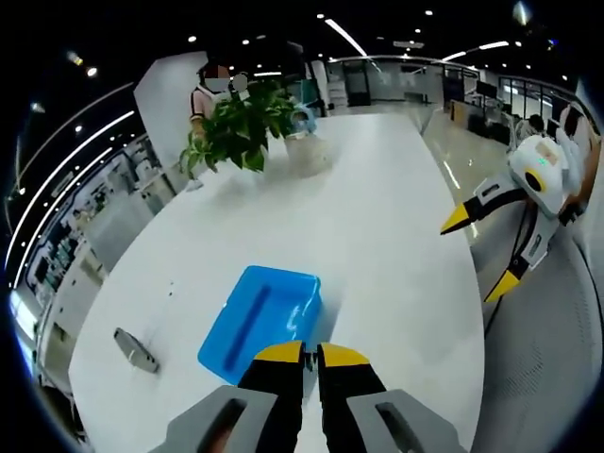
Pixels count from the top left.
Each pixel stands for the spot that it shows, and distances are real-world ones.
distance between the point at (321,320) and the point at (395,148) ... 67.4 centimeters
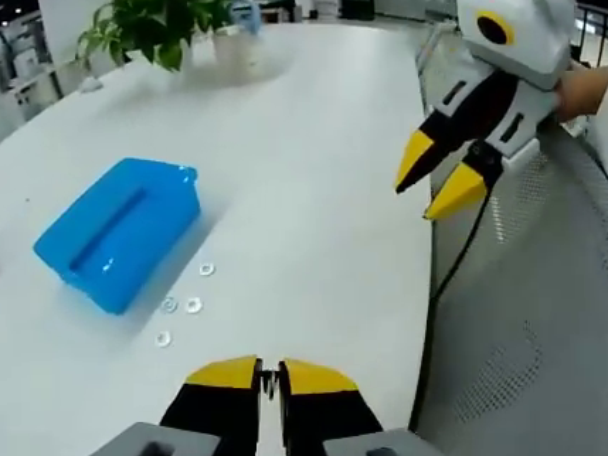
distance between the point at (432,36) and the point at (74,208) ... 107.7 centimeters
